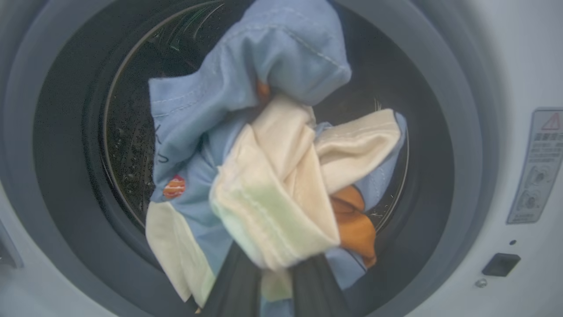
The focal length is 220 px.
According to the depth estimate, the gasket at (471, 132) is 0.108 m from the camera.
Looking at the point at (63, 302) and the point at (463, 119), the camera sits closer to the point at (463, 119).
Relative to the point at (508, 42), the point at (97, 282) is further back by 0.074 m.
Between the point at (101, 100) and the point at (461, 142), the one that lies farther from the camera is the point at (101, 100).
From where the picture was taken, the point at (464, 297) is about 0.168 m away.
